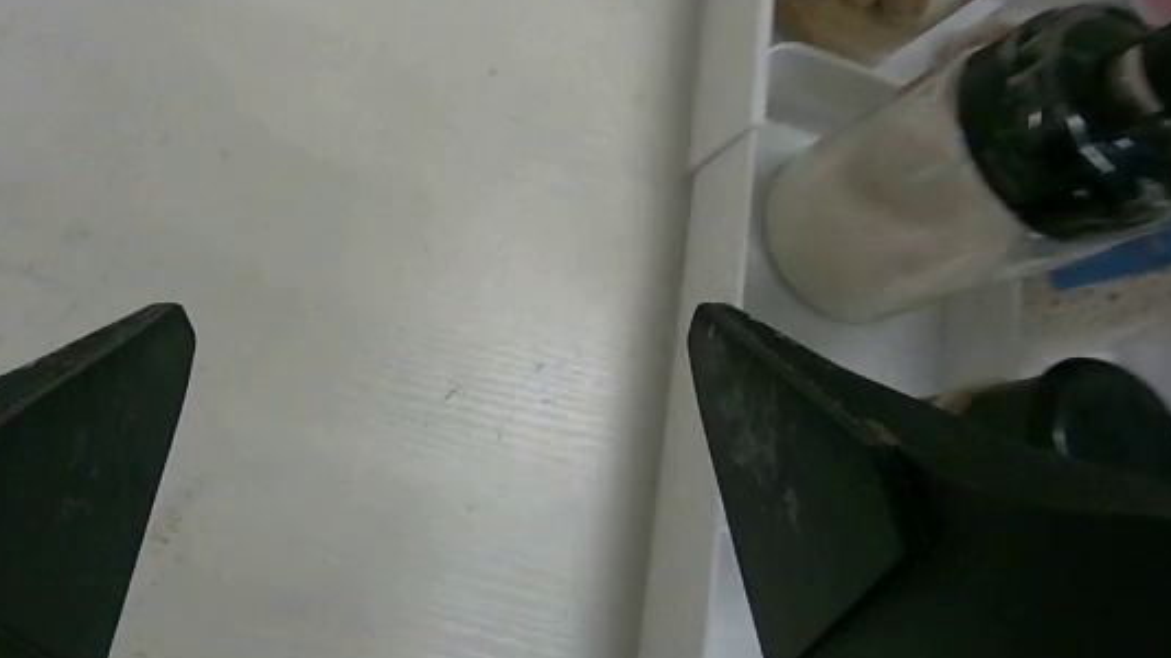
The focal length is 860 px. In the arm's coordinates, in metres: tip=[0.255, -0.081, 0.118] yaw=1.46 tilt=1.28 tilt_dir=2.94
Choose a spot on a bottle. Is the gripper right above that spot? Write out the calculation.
Bottle: at (1029, 152)
Spot straight below the gripper: (343, 421)
Error right in the picture ≈ 0.140 m
Error up in the picture ≈ 0.050 m
Picture right, in the arm's axes = (cos(yaw), sin(yaw)) = (cos(1.46), sin(1.46)) = (0.111, 0.994)
Picture up, in the arm's axes = (-sin(yaw), cos(yaw)) = (-0.994, 0.111)
Move = error right × picture right + error up × picture up = 0.140 × (0.111, 0.994) + 0.050 × (-0.994, 0.111) = (-0.034, 0.145) m
New position = tip + move = (0.255, -0.081) + (-0.034, 0.145) = (0.221, 0.064) m
Distance to move = √((-0.034)² + 0.145²) = 0.149 m
Lined up (within 0.02 m)? 0.149 ≥ 0.02, so no
